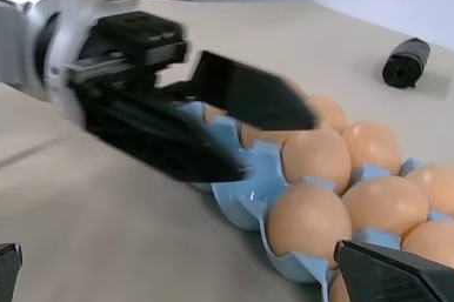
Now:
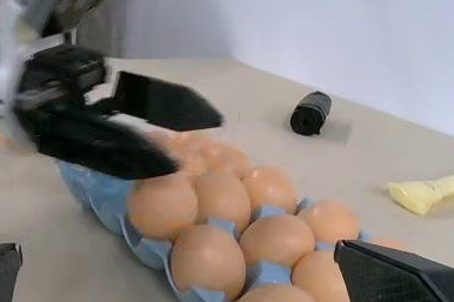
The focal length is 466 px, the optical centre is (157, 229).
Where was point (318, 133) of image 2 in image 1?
[413, 85]
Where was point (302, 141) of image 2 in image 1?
[396, 95]
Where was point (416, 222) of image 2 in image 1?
out of view
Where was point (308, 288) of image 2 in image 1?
hidden
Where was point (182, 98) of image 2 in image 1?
moved
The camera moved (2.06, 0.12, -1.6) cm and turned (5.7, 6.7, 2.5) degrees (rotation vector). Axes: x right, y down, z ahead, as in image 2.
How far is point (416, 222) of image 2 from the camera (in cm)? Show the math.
In image 1: out of view, so can't triangulate
Estimated depth ≈ 41.4 cm
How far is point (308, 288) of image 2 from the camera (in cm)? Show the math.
In image 1: hidden, so can't triangulate
Estimated depth ≈ 24.6 cm
